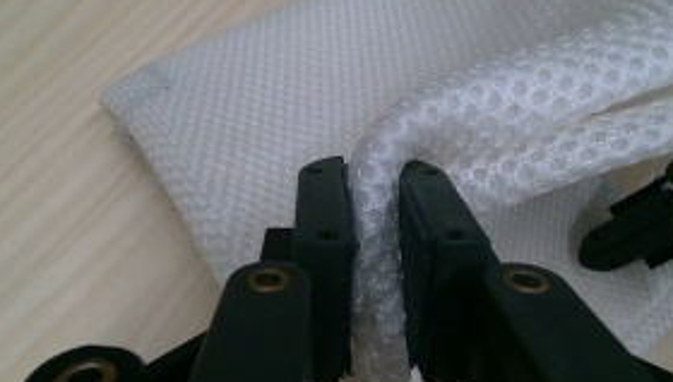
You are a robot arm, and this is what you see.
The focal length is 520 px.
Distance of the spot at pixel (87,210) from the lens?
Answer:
19.3 cm
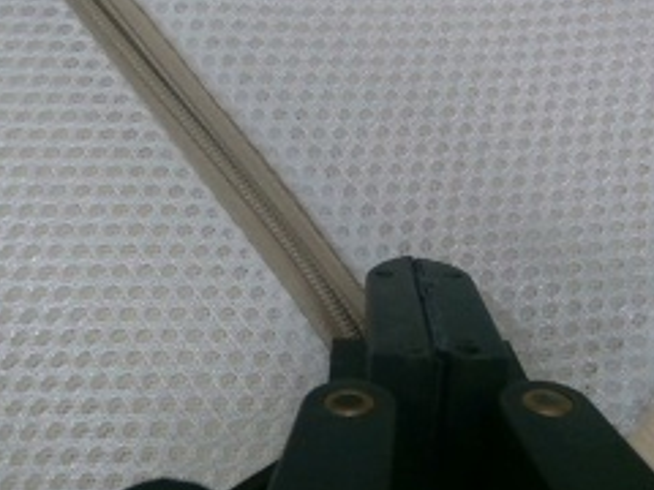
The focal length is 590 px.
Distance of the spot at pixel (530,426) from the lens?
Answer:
6.0 cm
